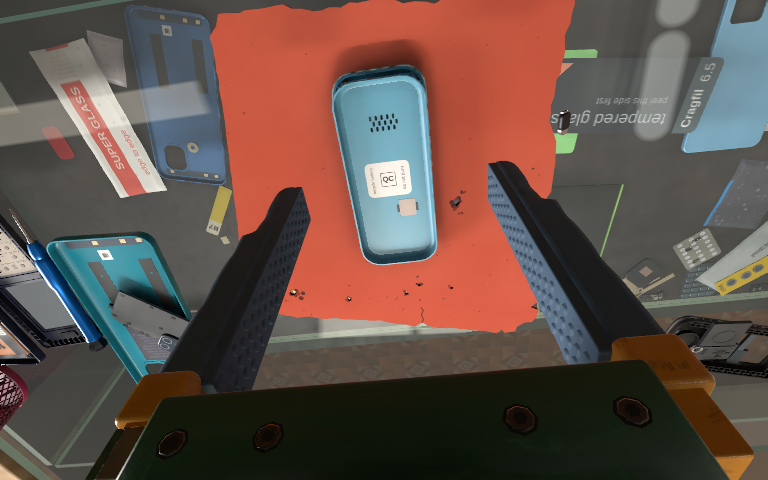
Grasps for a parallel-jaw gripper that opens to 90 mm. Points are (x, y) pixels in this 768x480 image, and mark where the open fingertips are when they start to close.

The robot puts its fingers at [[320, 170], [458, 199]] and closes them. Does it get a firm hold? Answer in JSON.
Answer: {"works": true}

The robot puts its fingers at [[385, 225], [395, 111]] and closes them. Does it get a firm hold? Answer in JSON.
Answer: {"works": false, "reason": "too_narrow"}

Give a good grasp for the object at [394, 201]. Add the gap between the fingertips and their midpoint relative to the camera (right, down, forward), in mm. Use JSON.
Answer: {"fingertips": [[330, 180], [451, 165]], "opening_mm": 70, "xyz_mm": [3, -38, 219]}

